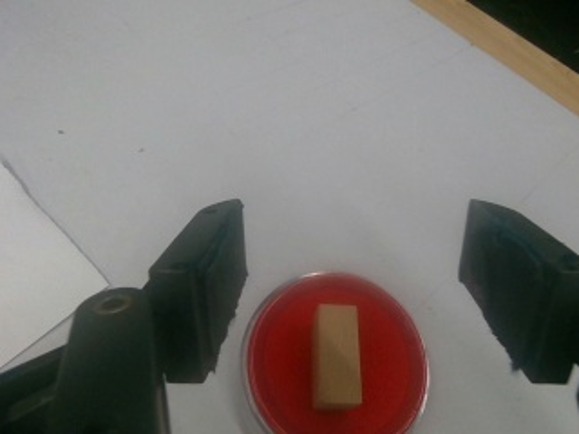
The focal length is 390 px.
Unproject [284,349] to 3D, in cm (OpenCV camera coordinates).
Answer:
(-0.1, 5.5, 16.2)

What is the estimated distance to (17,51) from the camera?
262mm

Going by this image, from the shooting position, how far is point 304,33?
307 millimetres

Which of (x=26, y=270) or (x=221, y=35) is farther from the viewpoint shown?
(x=221, y=35)

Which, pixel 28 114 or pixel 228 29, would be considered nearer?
pixel 28 114

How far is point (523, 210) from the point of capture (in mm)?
233

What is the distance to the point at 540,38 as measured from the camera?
1393 mm

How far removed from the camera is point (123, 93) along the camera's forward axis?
0.825 ft

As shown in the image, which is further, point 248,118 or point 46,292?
point 248,118

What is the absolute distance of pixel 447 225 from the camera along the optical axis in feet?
0.725

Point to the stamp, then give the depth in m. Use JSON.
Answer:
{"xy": [335, 355], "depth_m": 0.138}

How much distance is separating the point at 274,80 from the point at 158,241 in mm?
141

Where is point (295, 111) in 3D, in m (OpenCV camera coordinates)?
(0.005, -0.069, 0.259)

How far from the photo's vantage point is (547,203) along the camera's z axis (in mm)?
238

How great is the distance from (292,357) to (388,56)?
0.245m

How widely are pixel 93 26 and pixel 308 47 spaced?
0.151 m

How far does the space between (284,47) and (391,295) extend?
206 millimetres

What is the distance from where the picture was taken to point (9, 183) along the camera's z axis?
0.206 metres
